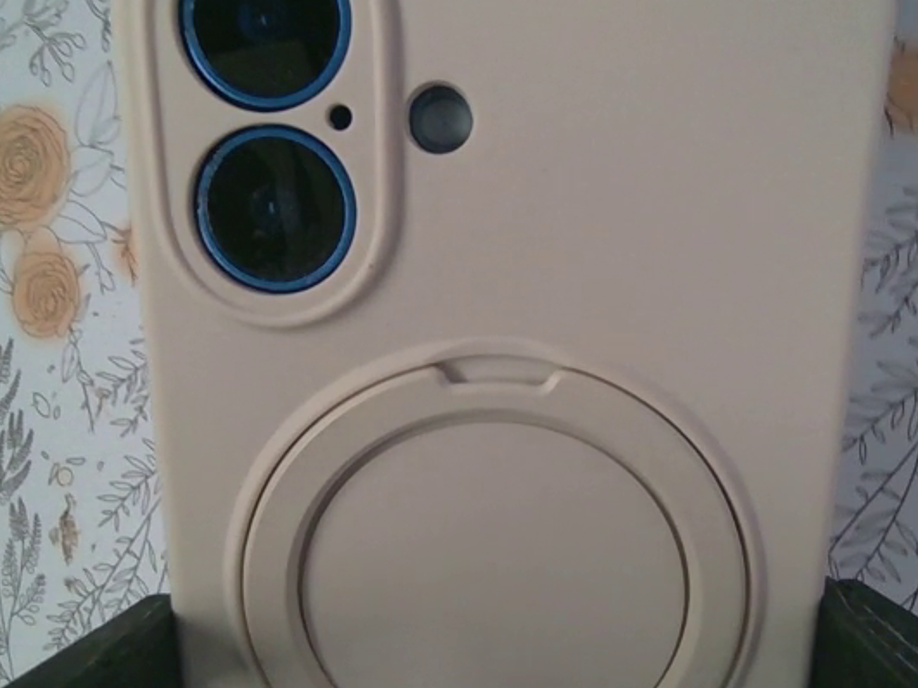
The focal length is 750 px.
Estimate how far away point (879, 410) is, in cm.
16.4
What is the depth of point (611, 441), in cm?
8.1
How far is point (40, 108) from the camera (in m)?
0.228
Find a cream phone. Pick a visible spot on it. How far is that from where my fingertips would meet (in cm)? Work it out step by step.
Where the fingertips would meet: pixel (502, 632), depth: about 9.5 cm
Cream phone: pixel (502, 154), depth: about 7.6 cm
Forward = object depth - fingertip depth = 7.6 - 9.5 = -1.9 cm
Right of the fingertips: about 0.0 cm
Down from the fingertips: about -5.6 cm
Straight-line distance = sqrt(forward^2 + right^2 + down^2) = sqrt((-1.9)^2 + 0.0^2 + (-5.6)^2) = 5.9 cm
